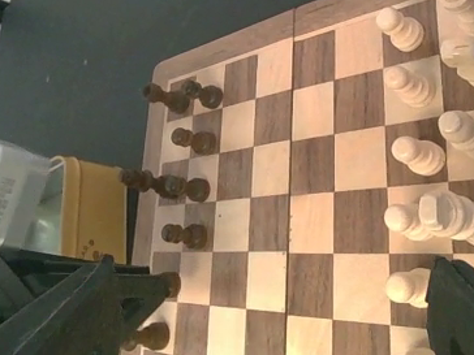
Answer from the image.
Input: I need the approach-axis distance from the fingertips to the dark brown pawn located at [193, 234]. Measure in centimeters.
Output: About 17.5 centimeters, forward only.
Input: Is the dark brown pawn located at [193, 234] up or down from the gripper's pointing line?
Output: It's down.
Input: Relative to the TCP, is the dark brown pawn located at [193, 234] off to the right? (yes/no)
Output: no
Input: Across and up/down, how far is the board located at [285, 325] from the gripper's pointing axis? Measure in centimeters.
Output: The gripper should go 0.9 centimeters to the right and 14.0 centimeters down.
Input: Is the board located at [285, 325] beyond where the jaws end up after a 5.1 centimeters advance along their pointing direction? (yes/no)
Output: yes
